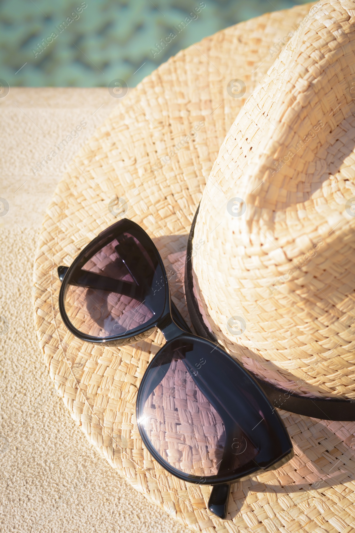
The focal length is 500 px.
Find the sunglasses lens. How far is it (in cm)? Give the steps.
Location: (188, 417)
Edge pixels: (157, 356), (220, 473)
Apparent span = √((220 − 157)² + (473 − 356)²) = 133 px
Real span ≈ 6.3 cm
Depth = focal length × real span / apparent span = 500 × 6.3 / 133 = 23.7 cm
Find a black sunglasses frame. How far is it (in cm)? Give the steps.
Location: (173, 334)
Edge pixels: (92, 240), (249, 475)
Apparent span = √((249 − 92)² + (475 − 240)²) = 283 px
Real span ≈ 14.3 cm
Depth = focal length × real span / apparent span = 500 × 14.3 / 283 = 25.3 cm
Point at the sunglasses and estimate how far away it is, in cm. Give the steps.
Location: (179, 376)
Edge pixels: (85, 246), (249, 474)
Apparent span = √((249 − 85)² + (474 − 246)²) = 281 px
Real span ≈ 13.5 cm
Depth = focal length × real span / apparent span = 500 × 13.5 / 281 = 24.0 cm
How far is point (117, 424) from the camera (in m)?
0.266
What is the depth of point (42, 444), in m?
0.334
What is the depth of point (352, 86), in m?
0.211
